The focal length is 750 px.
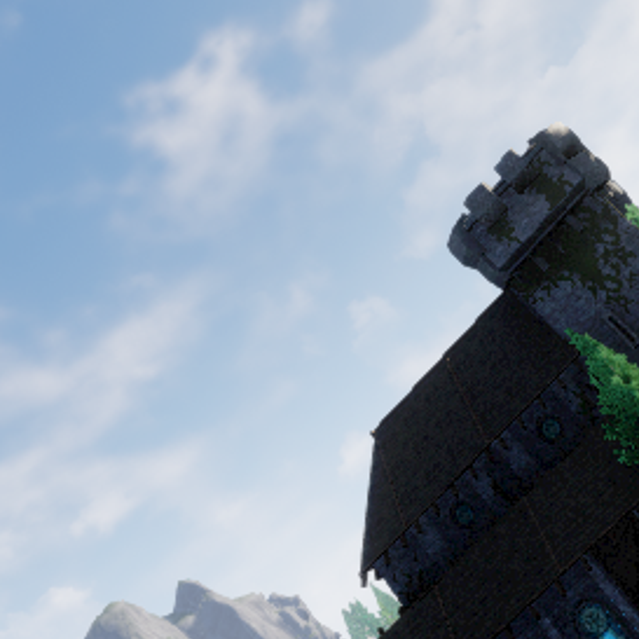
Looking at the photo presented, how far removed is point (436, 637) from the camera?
33954 mm

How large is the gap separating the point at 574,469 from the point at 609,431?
527 centimetres

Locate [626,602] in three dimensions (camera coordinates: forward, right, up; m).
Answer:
(28.59, 11.98, -10.65)

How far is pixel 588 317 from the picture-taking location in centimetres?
3274

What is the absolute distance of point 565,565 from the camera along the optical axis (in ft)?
98.2

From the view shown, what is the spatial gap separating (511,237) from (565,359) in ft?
20.2

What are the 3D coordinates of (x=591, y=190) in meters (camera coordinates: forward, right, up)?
(32.23, 12.60, 5.93)

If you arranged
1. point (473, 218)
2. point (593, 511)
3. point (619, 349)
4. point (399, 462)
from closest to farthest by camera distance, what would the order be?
point (593, 511) → point (619, 349) → point (473, 218) → point (399, 462)

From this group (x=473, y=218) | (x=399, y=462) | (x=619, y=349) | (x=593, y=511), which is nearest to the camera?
(x=593, y=511)

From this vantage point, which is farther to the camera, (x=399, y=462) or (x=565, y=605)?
(x=399, y=462)

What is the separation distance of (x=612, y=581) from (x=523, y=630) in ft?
14.7

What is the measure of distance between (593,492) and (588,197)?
42.2 feet

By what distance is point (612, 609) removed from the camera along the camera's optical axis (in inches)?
1151

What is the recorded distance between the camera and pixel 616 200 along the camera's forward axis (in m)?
32.6

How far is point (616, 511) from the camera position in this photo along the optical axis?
28844mm

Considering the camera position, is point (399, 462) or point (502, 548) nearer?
point (502, 548)

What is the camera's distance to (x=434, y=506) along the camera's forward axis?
3632cm

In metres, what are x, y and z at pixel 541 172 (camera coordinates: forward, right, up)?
(33.41, 10.67, 7.00)

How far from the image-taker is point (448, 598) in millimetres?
34285

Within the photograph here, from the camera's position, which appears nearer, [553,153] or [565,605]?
[565,605]

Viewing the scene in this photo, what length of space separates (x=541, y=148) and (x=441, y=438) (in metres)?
15.1

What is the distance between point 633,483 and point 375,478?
49.3ft

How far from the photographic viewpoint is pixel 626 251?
31772mm
